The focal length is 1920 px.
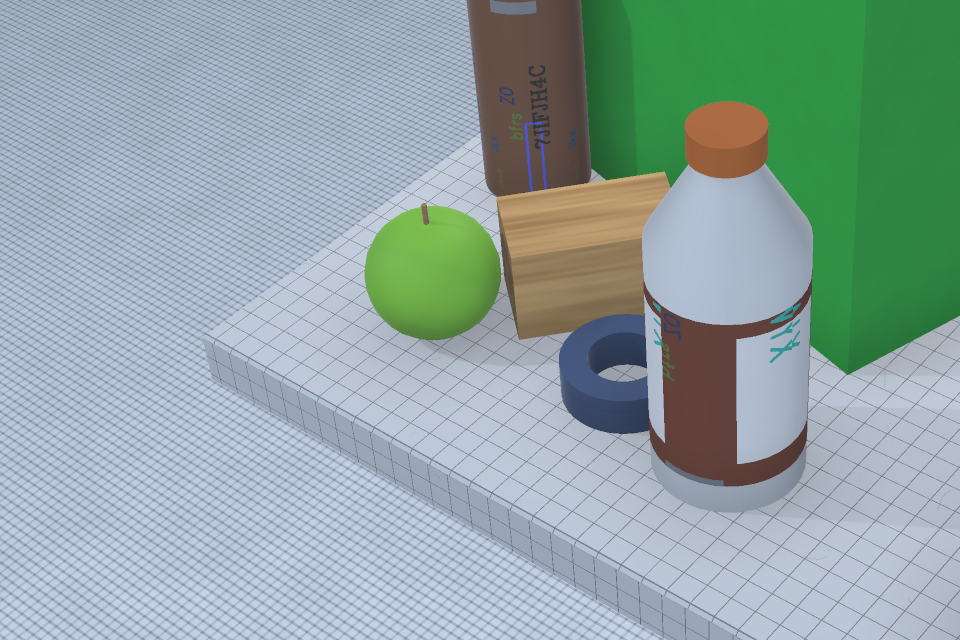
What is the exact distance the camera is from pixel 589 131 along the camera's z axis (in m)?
0.949

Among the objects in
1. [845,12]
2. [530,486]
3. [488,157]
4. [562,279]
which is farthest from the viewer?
[488,157]

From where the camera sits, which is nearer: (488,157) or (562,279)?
(562,279)

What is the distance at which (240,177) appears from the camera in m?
2.179

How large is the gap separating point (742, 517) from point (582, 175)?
230 mm

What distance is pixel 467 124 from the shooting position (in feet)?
7.284

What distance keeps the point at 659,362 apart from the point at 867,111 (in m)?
0.127

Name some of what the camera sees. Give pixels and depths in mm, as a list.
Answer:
- bottle [727,320]: 710 mm

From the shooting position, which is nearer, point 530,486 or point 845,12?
point 845,12

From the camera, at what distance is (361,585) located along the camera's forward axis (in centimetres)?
168.8

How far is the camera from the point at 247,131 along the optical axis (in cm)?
224.9

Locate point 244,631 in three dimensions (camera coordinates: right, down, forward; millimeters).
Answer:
(-204, 270, 1660)

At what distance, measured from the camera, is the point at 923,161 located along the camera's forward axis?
0.781 meters

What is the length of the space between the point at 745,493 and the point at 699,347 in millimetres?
79

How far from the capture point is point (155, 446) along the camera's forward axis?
6.066 ft

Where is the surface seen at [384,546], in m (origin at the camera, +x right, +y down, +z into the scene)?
(-0.086, 0.204, 1.722)

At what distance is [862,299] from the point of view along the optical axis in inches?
31.83

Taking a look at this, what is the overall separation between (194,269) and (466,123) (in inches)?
14.85
